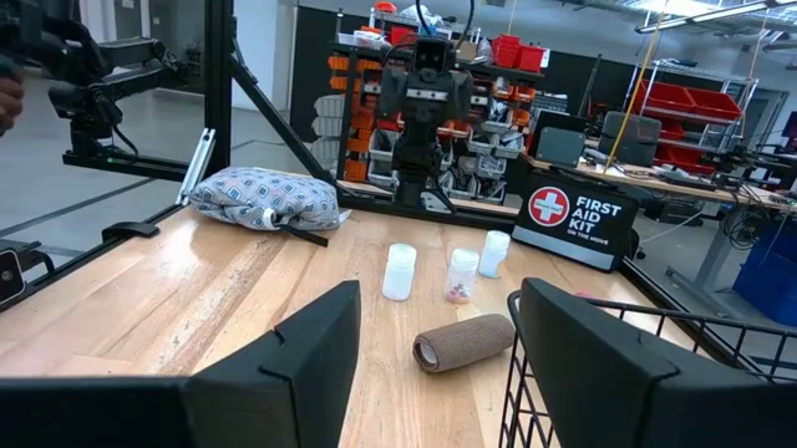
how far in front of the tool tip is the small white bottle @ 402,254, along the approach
about 32.5 centimetres
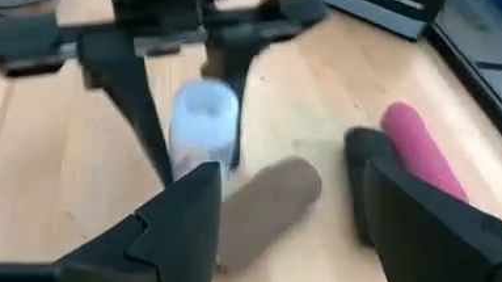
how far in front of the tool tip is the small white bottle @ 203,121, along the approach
about 6.2 centimetres
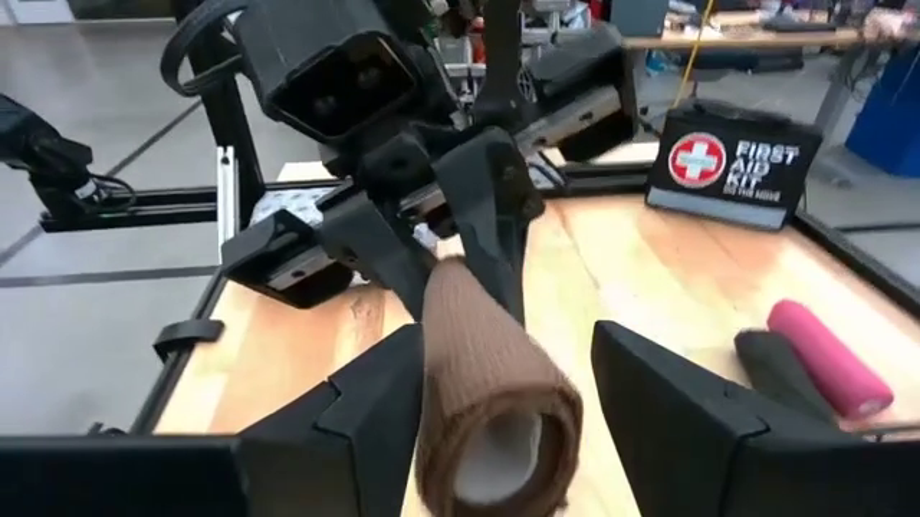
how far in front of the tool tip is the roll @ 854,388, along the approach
about 21.1 centimetres
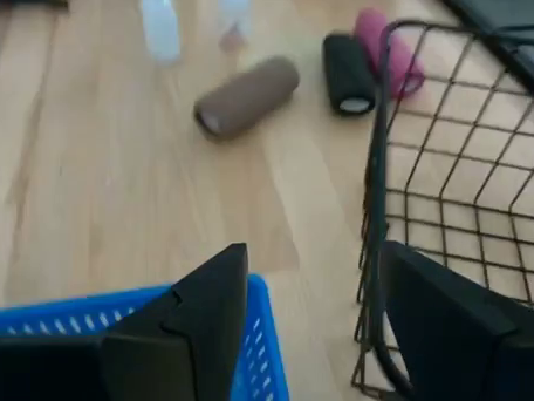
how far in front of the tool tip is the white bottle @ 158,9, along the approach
about 29.5 centimetres
